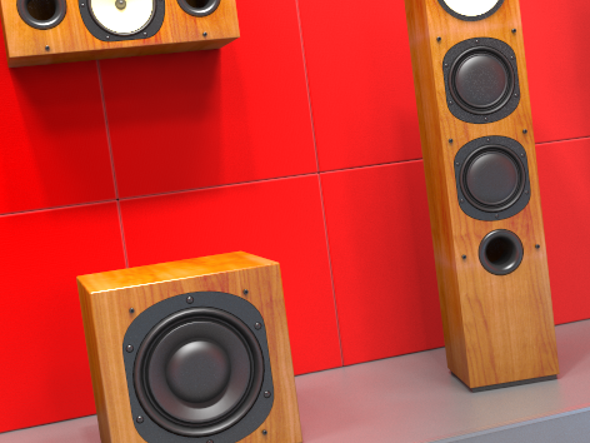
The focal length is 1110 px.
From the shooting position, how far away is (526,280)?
93.4 inches

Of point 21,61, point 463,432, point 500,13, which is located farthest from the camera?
point 21,61

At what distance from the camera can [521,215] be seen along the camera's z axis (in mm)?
2362

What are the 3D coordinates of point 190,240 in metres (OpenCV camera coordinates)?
(-0.25, 0.05, 2.73)

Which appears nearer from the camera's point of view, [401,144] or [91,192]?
[91,192]

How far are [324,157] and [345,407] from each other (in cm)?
69

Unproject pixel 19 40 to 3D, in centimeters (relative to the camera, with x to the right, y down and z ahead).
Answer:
(-57, -38, 239)

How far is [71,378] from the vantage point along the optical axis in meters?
2.67

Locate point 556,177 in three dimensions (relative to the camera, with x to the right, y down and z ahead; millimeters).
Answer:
(712, -121, 2970)

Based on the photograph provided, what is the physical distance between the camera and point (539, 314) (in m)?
2.38

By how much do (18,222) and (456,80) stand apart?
3.49ft

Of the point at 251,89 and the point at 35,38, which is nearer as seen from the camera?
the point at 35,38

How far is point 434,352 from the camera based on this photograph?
2863mm

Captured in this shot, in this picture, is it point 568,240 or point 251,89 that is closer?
point 251,89

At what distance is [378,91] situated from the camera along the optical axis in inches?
111

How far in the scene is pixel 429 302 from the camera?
289 cm

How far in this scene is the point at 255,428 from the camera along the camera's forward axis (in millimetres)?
2151

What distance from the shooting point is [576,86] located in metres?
2.98

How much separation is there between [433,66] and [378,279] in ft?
2.34

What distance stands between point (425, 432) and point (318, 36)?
1.11 metres

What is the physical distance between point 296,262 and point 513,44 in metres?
0.81

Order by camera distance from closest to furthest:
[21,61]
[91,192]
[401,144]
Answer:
[21,61], [91,192], [401,144]

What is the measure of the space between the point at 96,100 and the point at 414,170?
32.0 inches
